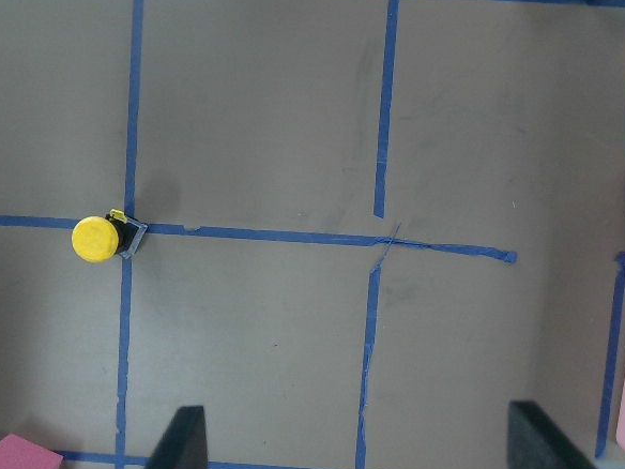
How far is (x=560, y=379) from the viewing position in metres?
0.481

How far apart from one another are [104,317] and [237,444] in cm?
18.3

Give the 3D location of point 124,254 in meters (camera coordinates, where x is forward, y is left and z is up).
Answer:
(0.482, 0.181, -0.019)

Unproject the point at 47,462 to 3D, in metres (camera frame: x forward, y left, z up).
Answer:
(0.493, 0.263, -0.226)

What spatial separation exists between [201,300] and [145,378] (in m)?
0.098

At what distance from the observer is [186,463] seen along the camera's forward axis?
0.125 m

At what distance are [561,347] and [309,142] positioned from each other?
0.314m

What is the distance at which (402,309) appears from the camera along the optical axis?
48.4 cm

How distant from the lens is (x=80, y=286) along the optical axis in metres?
0.495

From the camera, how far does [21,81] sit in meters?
0.489

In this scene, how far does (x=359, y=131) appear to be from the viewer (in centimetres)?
47.8

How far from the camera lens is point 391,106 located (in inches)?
18.75

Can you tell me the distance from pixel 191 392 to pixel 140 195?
201 millimetres

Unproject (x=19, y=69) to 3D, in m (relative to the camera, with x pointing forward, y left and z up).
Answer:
(0.489, 0.287, 0.162)

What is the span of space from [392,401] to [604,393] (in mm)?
206

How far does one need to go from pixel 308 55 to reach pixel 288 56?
0.064 feet

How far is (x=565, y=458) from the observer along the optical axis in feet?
0.367

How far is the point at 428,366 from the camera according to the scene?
19.08 inches
